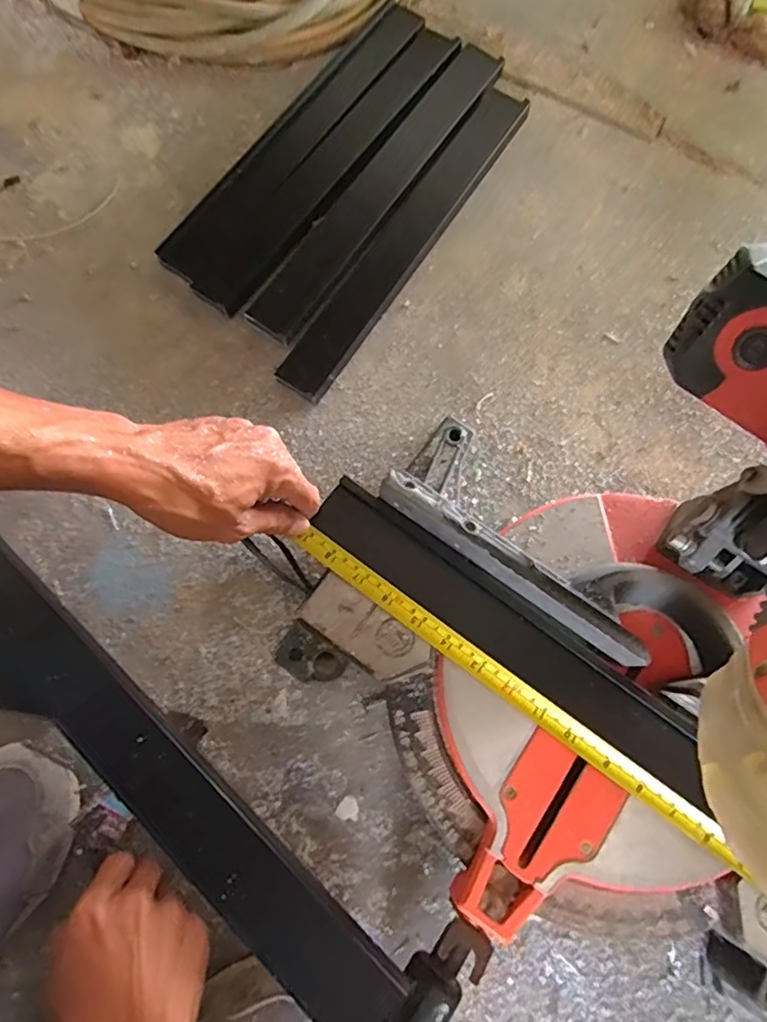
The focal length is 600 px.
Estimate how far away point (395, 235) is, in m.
0.56
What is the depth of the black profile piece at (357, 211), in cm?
58.8
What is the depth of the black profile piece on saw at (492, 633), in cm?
41.5
